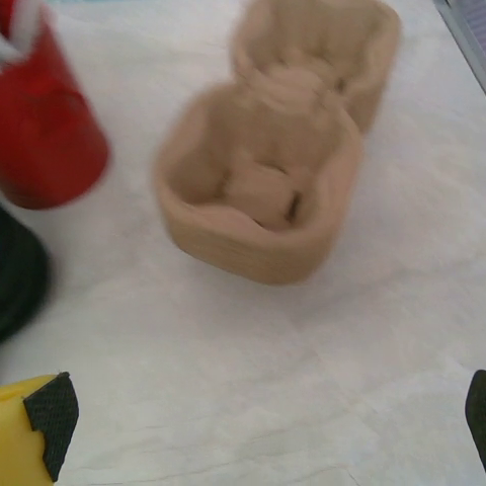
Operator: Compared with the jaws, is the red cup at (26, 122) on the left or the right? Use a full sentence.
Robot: To reach the red cup at (26, 122), the hand has to go left.
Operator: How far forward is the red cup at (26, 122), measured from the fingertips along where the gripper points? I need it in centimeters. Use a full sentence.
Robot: Projected onto the approach axis, the distance from the fingertips to the red cup at (26, 122) comes to 16.8 cm.
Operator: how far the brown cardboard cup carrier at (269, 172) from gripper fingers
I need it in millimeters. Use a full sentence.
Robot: The brown cardboard cup carrier at (269, 172) is located 179 mm from the end effector's fingertips.
